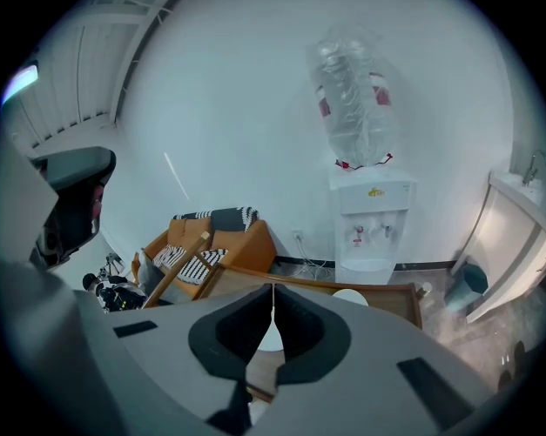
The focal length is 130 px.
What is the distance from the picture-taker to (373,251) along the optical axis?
48.4 cm

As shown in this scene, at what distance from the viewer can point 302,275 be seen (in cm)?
104.3

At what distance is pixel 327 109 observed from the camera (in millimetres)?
337

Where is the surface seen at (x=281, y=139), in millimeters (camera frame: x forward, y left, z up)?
(646, -47, 422)

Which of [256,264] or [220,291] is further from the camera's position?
[256,264]

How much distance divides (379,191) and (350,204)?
0.330ft

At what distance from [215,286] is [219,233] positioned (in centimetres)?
76.9

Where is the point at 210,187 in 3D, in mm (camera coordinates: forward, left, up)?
(1073, 549, 269)

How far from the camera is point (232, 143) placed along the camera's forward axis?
30.19 inches

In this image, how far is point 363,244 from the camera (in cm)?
48.8

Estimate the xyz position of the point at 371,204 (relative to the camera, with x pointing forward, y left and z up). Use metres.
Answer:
(0.368, -0.320, 0.047)

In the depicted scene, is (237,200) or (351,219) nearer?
(351,219)

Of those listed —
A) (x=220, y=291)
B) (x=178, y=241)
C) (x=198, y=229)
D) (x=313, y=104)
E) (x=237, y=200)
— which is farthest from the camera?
(x=178, y=241)

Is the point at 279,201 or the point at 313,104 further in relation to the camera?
the point at 279,201

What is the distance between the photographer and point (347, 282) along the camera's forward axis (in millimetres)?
573

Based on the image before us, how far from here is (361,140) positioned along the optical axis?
32.8 centimetres

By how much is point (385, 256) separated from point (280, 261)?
2.949 ft

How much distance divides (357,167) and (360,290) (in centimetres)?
40.0

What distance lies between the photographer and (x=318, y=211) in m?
0.794

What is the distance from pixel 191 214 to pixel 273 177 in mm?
1164

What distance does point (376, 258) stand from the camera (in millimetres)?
495

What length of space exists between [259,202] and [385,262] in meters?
0.840

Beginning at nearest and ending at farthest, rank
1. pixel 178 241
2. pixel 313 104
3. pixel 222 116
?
1. pixel 313 104
2. pixel 222 116
3. pixel 178 241
